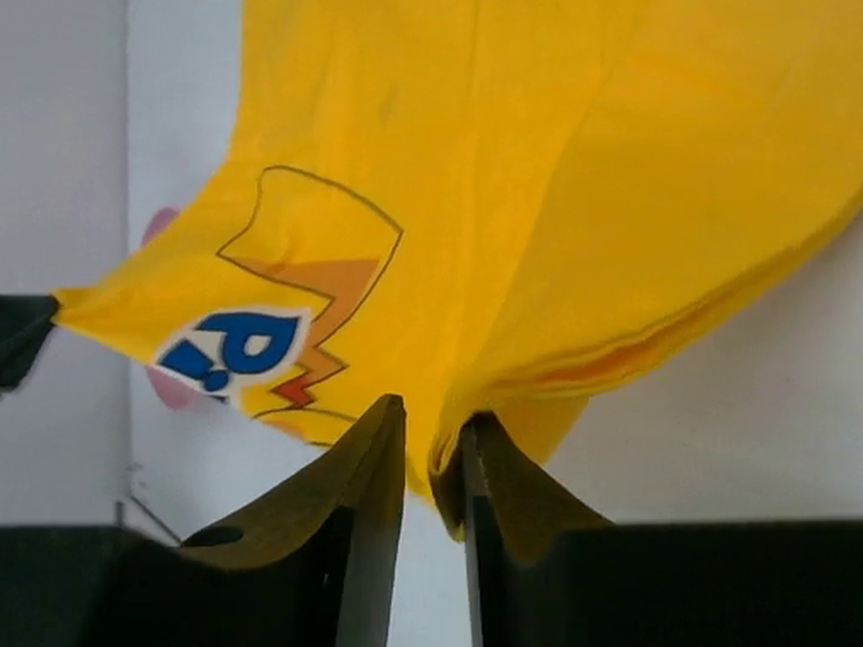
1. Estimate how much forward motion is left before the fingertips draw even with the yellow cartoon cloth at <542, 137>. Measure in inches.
I'd say 7.6 inches.
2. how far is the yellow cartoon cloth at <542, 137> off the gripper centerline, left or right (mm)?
My estimate is 47 millimetres right.
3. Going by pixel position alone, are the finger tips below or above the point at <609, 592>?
The finger tips appear above the point at <609, 592> in the picture.
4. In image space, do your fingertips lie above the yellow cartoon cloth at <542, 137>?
No.
